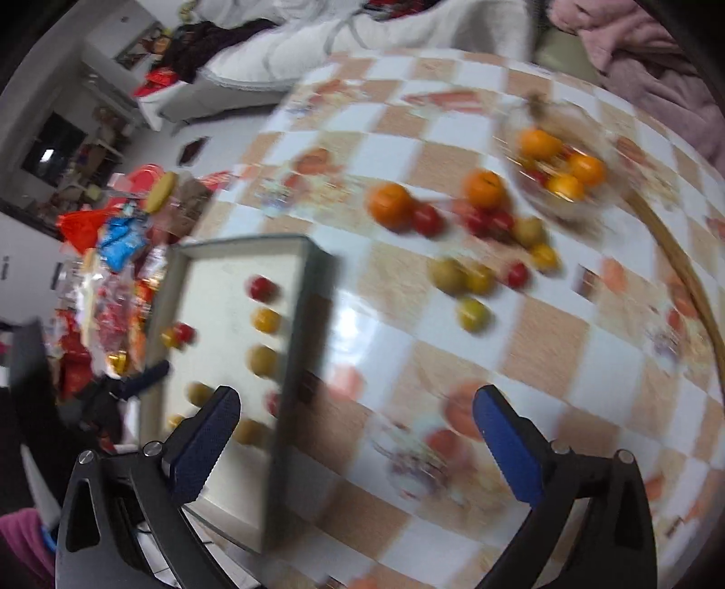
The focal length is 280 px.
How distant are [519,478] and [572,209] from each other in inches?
7.38

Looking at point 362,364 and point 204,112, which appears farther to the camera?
point 204,112

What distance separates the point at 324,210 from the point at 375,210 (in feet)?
0.231

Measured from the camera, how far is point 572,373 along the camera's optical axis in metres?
0.157

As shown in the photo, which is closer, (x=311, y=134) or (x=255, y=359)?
(x=255, y=359)

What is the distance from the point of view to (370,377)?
0.688ft

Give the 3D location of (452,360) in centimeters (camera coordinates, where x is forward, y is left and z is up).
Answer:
(19.2, -7.0, -3.7)

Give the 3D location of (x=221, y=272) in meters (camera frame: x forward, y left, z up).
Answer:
(0.287, 0.152, 0.042)

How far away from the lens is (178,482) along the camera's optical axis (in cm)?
5.9

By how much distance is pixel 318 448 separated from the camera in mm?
209

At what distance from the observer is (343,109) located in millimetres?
299

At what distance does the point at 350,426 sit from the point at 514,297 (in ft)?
0.527

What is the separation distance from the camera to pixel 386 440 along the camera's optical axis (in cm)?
19.3

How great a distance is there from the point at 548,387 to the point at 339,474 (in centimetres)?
17.6

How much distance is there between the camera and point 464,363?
189mm

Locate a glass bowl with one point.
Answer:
(551, 200)

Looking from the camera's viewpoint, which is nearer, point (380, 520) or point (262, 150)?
point (380, 520)

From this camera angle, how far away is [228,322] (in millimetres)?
265
